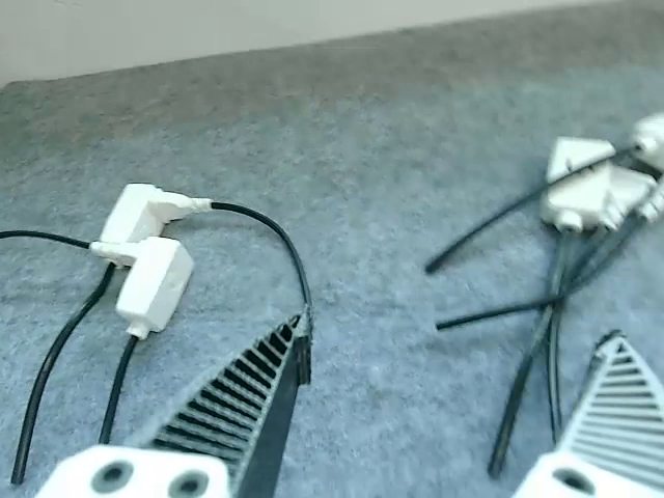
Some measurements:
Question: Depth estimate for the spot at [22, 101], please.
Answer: I'd say 43.8 cm.

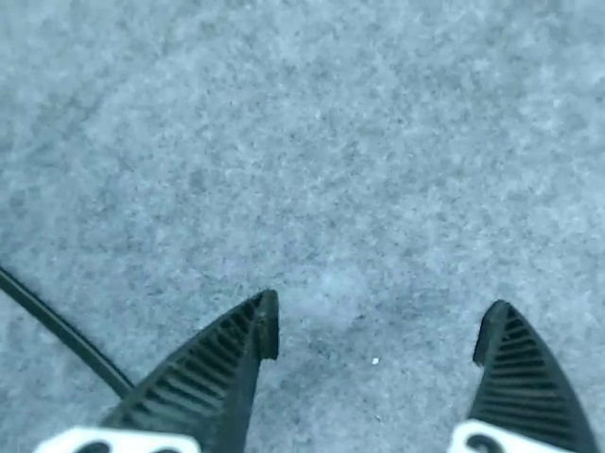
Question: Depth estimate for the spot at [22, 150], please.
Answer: I'd say 13.8 cm.

